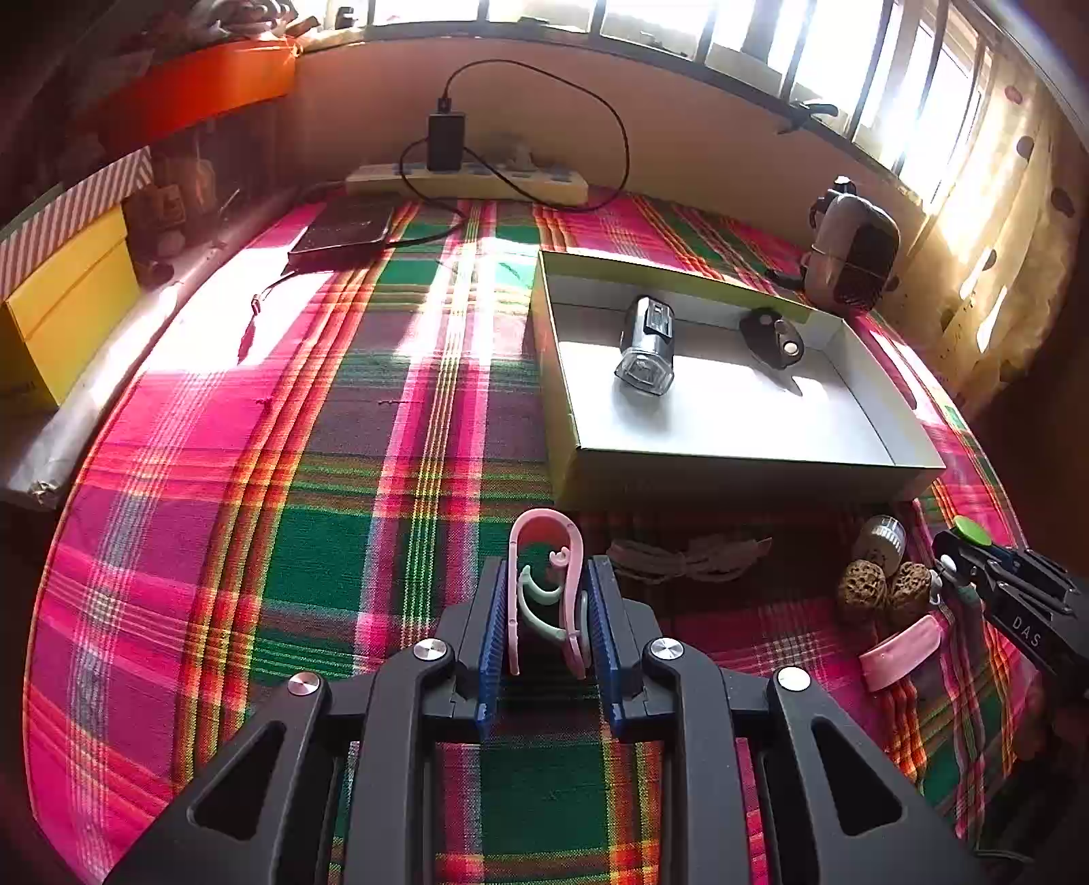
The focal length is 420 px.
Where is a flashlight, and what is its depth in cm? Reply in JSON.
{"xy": [646, 344], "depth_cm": 19.5}
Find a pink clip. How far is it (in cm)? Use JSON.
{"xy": [544, 586], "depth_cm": 11.9}
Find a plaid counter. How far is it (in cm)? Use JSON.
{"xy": [272, 443], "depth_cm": 15.4}
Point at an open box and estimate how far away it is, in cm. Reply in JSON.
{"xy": [878, 402], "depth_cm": 22.6}
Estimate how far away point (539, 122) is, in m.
0.397
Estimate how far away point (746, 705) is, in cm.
6.1
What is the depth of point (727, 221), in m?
0.492
